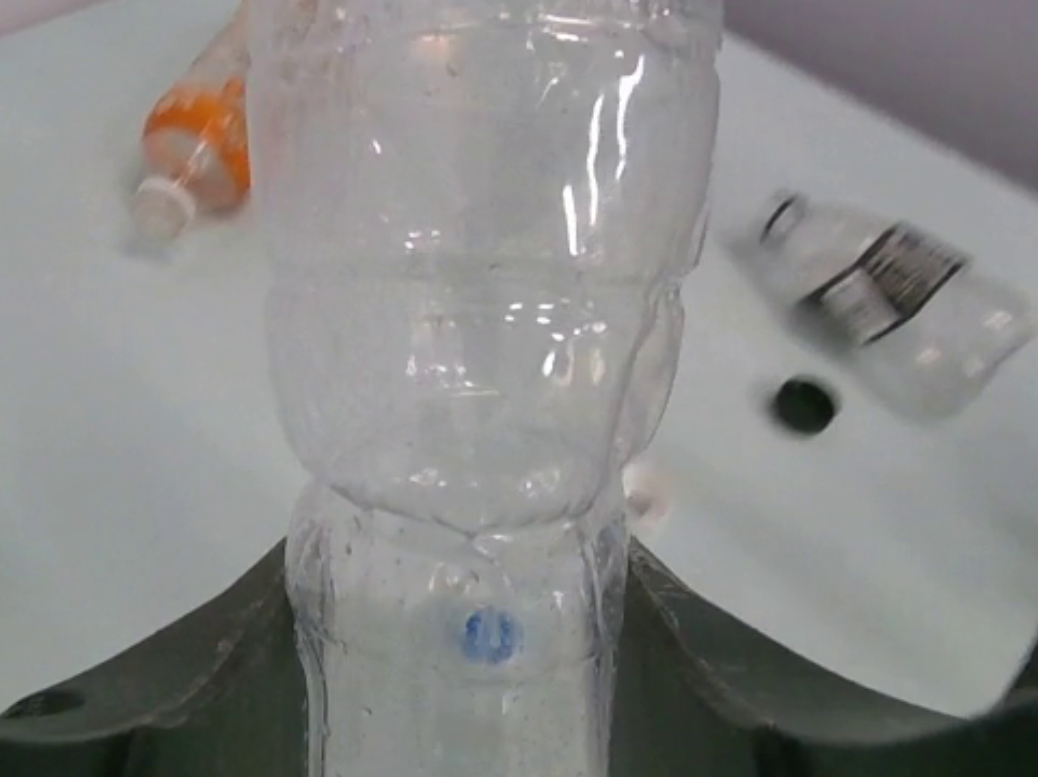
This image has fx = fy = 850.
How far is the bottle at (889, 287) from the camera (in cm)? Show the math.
Actual size: about 14.7 cm
Endpoints: (791, 193), (988, 381)
Size in pixels = sqrt((988 - 791)^2 + (381 - 193)^2) = 272 px
Depth = focal length * actual size / size in pixels = 850 * 14.7 / 272 = 45.9 cm
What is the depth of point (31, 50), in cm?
56.1
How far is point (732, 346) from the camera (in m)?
0.460
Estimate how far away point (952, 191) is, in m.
0.560
